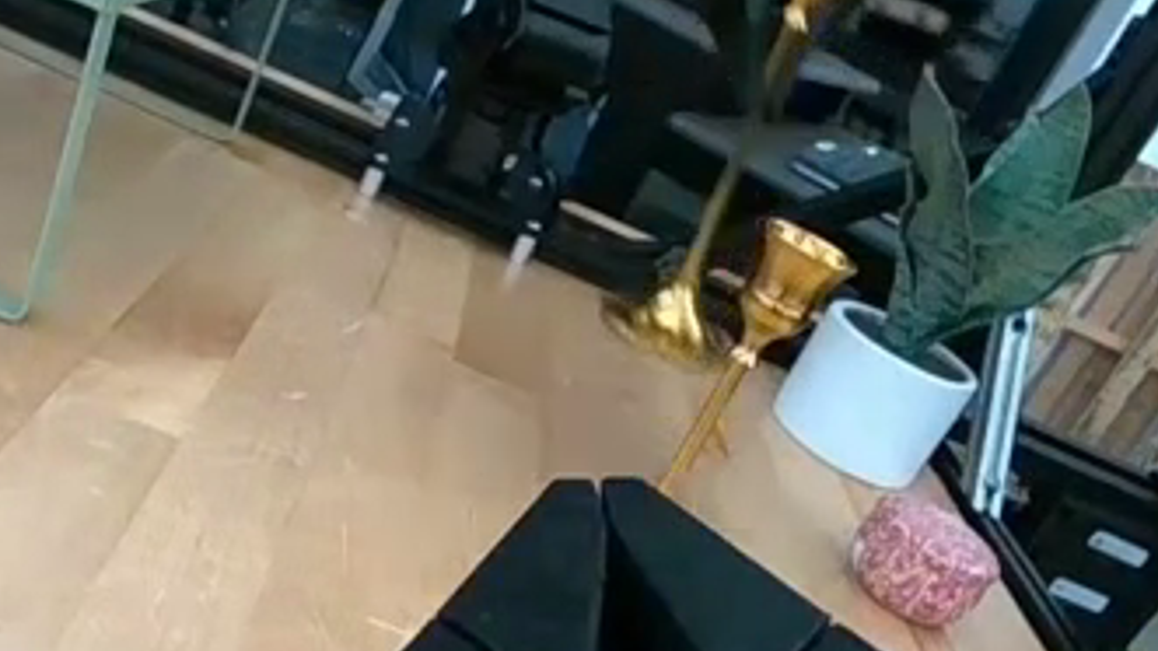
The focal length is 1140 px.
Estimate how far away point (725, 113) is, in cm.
117.0
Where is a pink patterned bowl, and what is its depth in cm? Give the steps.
Position in the image: (921, 561)
Opposite edges: (872, 514), (966, 608)
Span in the image = √((966 - 872)² + (608 - 514)²) = 133 px
True span ≈ 5.8 cm
Depth = focal length × true span / span in the image = 1140 × 5.8 / 133 = 49.7 cm
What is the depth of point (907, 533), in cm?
52.2
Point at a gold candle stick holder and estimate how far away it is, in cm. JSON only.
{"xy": [806, 267], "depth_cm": 47.9}
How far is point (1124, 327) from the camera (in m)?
1.943
